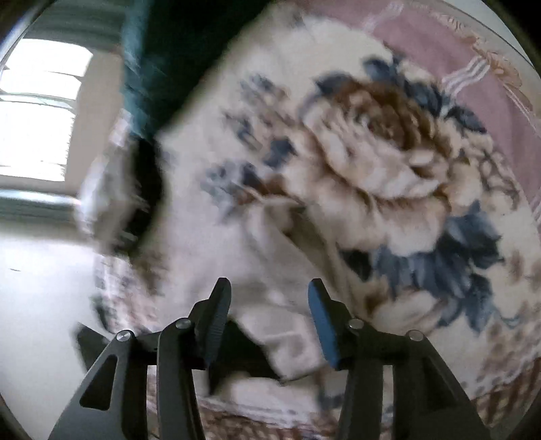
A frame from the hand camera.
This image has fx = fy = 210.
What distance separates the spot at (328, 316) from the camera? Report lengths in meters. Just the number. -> 0.086
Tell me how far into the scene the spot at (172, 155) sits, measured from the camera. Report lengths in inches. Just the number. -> 17.8
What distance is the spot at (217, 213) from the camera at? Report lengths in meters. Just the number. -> 0.321
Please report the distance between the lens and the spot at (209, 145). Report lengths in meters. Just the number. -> 0.357
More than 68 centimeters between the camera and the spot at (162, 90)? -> no
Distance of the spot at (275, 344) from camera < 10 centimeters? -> no
